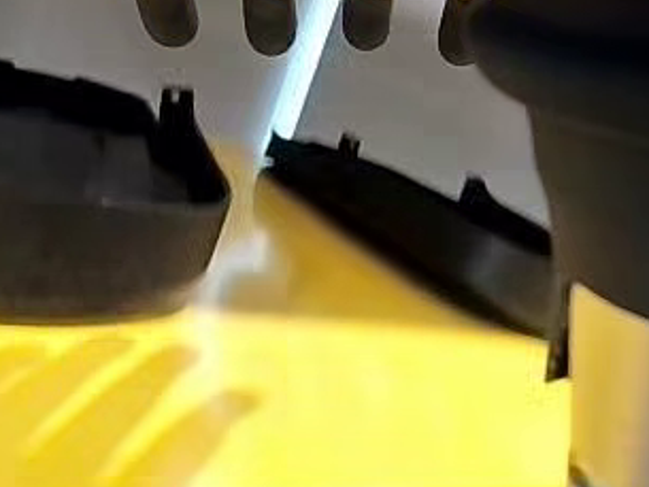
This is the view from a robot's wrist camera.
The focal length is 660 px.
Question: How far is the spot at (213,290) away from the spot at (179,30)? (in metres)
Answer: 0.103 m

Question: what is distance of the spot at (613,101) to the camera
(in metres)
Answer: 0.055 m

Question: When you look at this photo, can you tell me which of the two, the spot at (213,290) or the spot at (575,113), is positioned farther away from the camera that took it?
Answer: the spot at (213,290)

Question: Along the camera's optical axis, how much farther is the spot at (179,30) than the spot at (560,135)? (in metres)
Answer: 0.110 m

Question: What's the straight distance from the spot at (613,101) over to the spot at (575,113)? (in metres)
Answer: 0.004 m

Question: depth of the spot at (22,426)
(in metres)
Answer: 0.144 m

